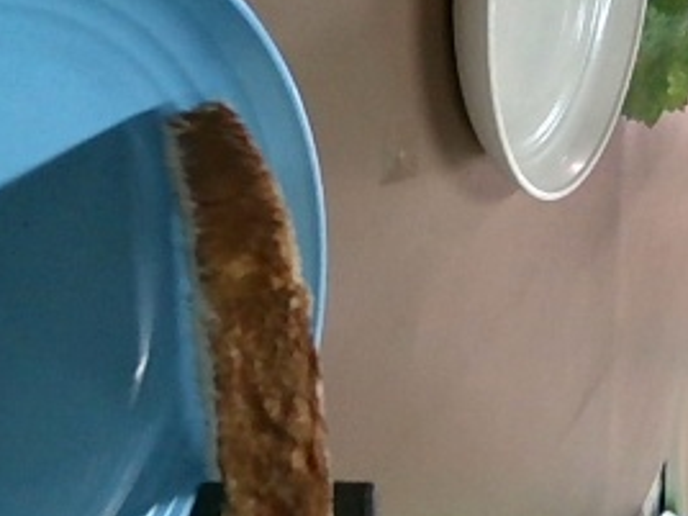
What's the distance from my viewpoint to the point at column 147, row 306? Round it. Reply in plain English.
Around 10 in.
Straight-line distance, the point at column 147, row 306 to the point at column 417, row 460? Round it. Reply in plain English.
Close to 9 in.
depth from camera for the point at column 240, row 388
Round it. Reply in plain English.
5 in, roughly.
